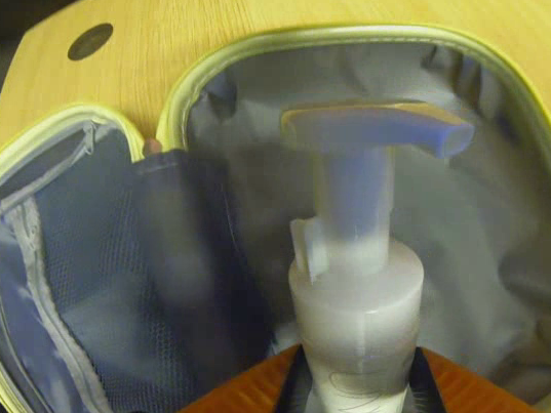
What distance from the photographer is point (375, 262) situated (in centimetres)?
9.4

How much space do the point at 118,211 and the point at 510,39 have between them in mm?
440

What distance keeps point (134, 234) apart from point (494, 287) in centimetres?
24.3

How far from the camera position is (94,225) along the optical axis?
203mm

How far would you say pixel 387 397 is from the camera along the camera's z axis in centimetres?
11.2

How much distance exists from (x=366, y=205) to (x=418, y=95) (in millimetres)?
163

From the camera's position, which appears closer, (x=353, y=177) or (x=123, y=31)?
(x=353, y=177)

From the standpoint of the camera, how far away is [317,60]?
0.650 ft

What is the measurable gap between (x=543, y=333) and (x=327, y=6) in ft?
1.309

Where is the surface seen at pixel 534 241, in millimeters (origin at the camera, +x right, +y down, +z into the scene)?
(174, 26, 172)

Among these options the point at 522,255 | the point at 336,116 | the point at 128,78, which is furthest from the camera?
the point at 128,78

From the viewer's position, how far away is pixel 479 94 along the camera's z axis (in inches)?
7.49

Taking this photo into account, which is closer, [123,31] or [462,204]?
[462,204]

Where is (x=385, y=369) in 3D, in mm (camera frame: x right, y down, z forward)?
(37, 69, 102)

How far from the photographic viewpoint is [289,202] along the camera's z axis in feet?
0.667

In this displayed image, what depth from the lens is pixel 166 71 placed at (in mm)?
286

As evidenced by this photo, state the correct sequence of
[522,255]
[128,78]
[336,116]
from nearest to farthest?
1. [336,116]
2. [522,255]
3. [128,78]

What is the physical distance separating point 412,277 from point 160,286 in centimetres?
13.8

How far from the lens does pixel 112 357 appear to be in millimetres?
185

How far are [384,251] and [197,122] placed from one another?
160mm

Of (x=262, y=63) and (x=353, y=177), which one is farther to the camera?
(x=262, y=63)

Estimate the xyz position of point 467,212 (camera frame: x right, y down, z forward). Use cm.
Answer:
(13.0, 0.4, 19.7)

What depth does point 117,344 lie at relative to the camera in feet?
0.612
